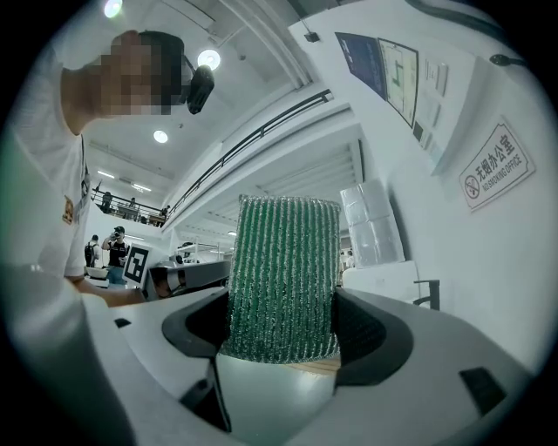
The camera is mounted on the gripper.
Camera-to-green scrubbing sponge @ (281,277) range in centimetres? about 8 centimeters
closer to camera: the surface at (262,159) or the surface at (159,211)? the surface at (262,159)
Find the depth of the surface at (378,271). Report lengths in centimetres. about 71 centimeters
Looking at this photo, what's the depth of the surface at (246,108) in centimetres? about 291 centimeters
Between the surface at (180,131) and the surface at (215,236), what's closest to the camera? the surface at (180,131)
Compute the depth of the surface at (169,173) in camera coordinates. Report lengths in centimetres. about 440 centimeters
